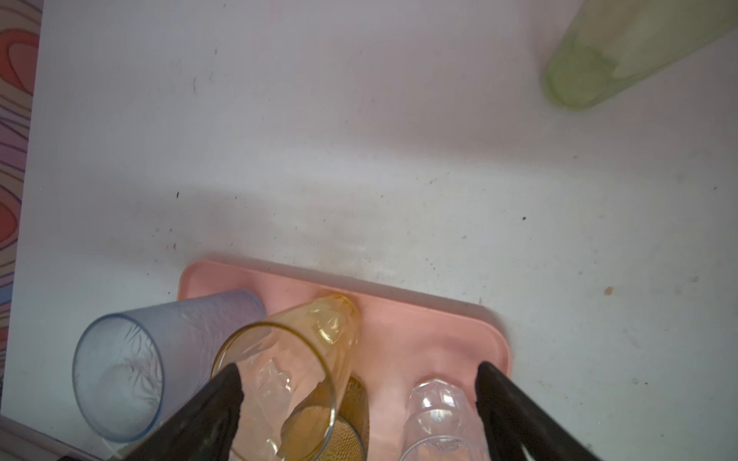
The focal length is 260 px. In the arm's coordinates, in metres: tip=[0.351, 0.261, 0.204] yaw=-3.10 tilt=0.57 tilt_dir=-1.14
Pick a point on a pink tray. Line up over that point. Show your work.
Pink tray: pixel (416, 343)
Spot straight below the gripper: (393, 290)
Offset right in the image ≈ 0.023 m
Offset up in the image ≈ -0.051 m
Image right, in the arm's axes = (cos(yaw), sin(yaw)) = (cos(-3.10), sin(-3.10)) = (-0.999, -0.042)
Image up, in the arm's axes = (-sin(yaw), cos(yaw)) = (0.042, -0.999)
Move = offset right · image right + offset up · image up = 0.023 · (-0.999, -0.042) + (-0.051) · (0.042, -0.999) = (-0.025, 0.050) m
Target = tip + move = (0.351, 0.261) + (-0.025, 0.050) = (0.326, 0.311) m
Length of the move = √((-0.025)² + 0.050²) = 0.056 m
Lined up before moving (within 0.02 m)? 0.056 ≥ 0.02, so no
